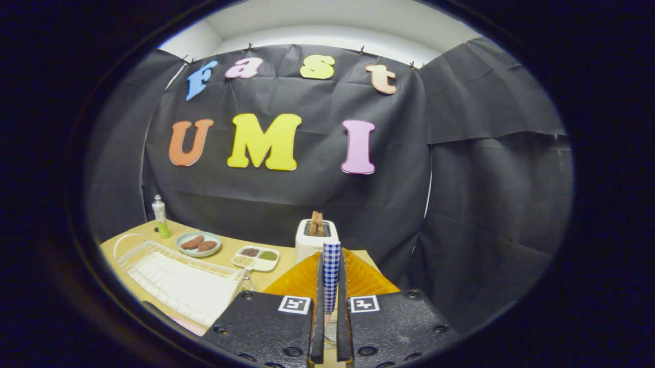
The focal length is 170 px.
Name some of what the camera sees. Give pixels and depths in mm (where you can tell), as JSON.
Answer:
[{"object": "amber ribbed plate", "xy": [300, 281]}, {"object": "white toaster", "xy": [316, 240], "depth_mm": 430}, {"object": "yellow table", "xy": [230, 248], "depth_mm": 539}, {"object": "green-and-white bottle", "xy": [160, 215]}, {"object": "spoon", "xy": [331, 278]}, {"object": "white divided dish", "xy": [256, 259], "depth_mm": 486}]

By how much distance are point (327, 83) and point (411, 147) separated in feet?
1.96

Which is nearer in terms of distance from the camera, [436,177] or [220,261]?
[220,261]

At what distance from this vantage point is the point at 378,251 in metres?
0.79

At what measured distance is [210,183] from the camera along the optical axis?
0.64m

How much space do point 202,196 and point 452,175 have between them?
1.22 metres

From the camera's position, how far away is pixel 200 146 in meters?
0.61

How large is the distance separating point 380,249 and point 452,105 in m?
0.95

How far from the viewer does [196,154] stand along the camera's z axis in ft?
2.00

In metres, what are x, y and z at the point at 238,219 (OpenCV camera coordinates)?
(-0.445, 0.167, 0.679)

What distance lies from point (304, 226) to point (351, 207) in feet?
0.96

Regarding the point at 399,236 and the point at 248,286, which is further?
the point at 399,236

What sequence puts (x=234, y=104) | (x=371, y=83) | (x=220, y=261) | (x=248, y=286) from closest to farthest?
(x=248, y=286) → (x=220, y=261) → (x=234, y=104) → (x=371, y=83)

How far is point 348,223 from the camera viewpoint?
0.76m

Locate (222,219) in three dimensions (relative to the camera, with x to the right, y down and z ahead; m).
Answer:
(-0.535, 0.173, 0.665)

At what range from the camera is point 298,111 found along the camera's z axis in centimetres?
68.3

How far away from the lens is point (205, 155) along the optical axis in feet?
2.04

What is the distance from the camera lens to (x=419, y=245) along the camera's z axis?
0.77 m
